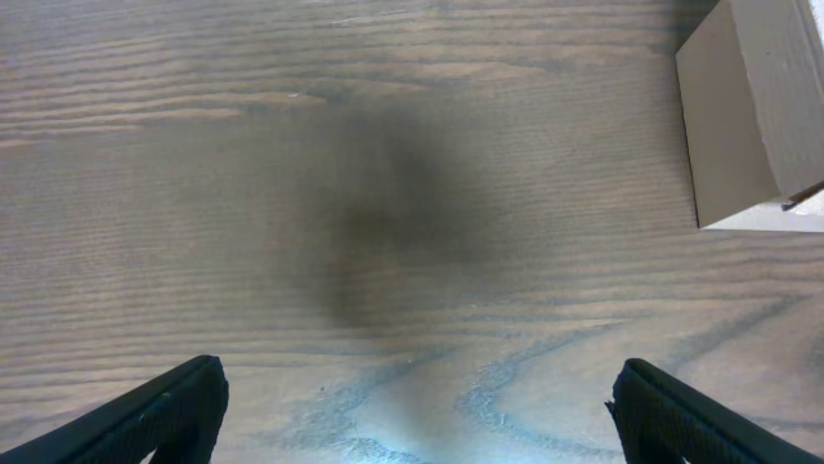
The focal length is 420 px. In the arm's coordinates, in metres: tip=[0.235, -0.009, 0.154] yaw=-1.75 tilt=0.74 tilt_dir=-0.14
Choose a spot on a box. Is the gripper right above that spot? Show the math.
Box: at (751, 56)
Spot straight below the gripper: (420, 364)
Gap right in the picture ≈ 0.181 m
Gap up in the picture ≈ 0.164 m
Picture right, in the arm's axes = (cos(yaw), sin(yaw)) = (cos(-1.75), sin(-1.75)) = (-0.178, -0.984)
Picture up, in the arm's axes = (-sin(yaw), cos(yaw)) = (0.984, -0.178)
Move = gap right × picture right + gap up × picture up = 0.181 × (-0.178, -0.984) + 0.164 × (0.984, -0.178) = (0.129, -0.207) m
New position = tip + move = (0.235, -0.009) + (0.129, -0.207) = (0.364, -0.216) m
Length of the move = √(0.129² + (-0.207)²) = 0.244 m
Lined up (within 0.02 m)? 0.244 ≥ 0.02, so no
